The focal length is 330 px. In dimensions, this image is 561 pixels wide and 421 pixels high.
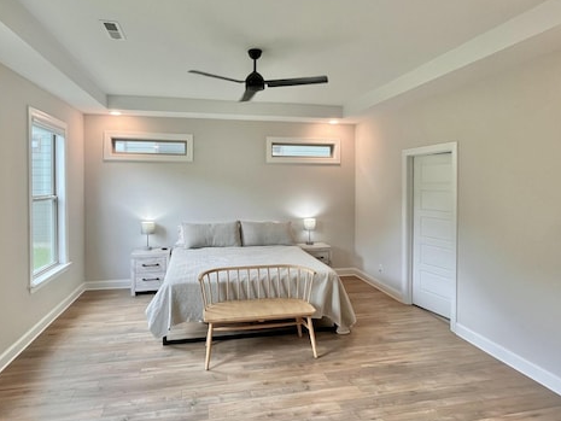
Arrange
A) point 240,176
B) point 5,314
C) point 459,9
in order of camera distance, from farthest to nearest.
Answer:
point 240,176 → point 5,314 → point 459,9

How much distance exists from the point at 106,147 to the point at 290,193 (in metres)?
2.97

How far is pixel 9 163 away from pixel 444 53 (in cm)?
412

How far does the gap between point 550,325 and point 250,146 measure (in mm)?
4178

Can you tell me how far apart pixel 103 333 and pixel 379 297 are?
350 centimetres

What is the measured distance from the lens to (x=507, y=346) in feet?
10.4

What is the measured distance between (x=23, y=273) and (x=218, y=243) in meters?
2.37

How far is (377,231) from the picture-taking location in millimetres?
5313

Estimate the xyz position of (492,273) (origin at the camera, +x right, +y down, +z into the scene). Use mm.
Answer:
(1975, 571, 3301)

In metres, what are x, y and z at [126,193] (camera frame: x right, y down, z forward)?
(-2.39, -0.27, 5.03)

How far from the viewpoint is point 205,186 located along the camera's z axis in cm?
529

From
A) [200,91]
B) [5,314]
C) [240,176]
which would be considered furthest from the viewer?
[240,176]

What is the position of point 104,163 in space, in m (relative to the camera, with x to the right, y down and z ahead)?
(-2.69, -0.73, 4.92)

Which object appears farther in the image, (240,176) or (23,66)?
(240,176)

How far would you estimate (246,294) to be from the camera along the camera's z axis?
347 cm

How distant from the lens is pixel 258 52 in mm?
3012

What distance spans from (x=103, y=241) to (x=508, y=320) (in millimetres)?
5083

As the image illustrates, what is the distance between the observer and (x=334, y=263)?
5926mm

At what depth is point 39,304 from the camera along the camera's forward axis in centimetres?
347

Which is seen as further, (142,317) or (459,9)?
(142,317)

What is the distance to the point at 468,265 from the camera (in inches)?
140

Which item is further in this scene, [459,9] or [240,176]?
[240,176]

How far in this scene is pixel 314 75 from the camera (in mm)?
3808
